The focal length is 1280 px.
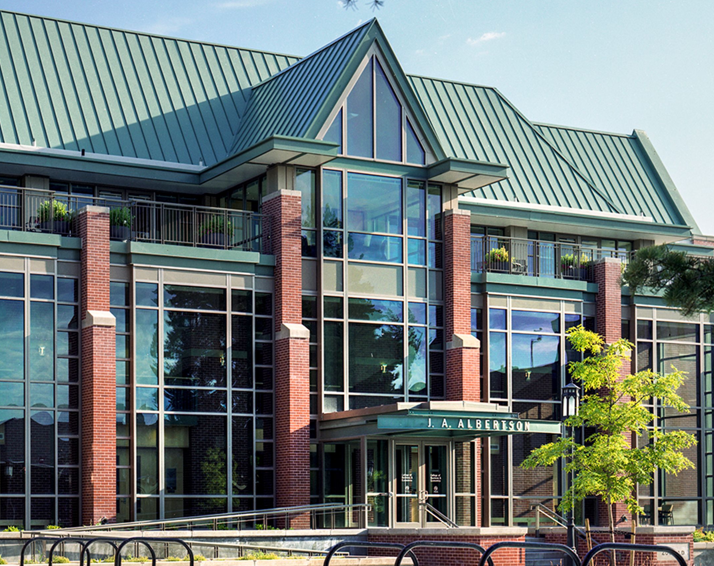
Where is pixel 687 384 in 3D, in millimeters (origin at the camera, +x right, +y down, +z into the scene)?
(10023, 3074, 40187)

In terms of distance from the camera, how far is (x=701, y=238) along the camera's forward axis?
136 ft

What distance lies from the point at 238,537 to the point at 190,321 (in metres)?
5.82

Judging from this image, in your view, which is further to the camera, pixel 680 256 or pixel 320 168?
pixel 320 168

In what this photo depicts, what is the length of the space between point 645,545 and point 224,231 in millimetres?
22858

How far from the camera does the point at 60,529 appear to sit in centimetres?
2683

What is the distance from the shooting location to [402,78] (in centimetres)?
3396

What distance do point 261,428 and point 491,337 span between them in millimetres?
7783

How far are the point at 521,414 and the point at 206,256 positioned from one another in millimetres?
8919

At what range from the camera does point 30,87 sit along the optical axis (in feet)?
108

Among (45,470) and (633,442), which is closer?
(45,470)

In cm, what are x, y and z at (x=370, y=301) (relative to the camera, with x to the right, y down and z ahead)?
(34, 47, 3373)

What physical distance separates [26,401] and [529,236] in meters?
17.2

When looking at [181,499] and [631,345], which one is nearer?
[631,345]

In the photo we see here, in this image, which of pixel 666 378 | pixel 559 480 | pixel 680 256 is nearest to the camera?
pixel 680 256

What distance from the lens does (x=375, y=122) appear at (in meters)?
33.9

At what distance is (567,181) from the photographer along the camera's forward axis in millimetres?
40713

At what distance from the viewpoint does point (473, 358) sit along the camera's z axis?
34721 mm

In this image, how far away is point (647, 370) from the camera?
28.6 m

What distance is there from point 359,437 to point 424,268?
551 centimetres

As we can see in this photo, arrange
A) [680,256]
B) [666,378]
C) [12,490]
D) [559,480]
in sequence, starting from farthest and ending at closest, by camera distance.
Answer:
1. [559,480]
2. [12,490]
3. [666,378]
4. [680,256]

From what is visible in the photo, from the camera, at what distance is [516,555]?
26421mm

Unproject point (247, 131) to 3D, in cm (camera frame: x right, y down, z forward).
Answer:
(-300, -419, 3511)
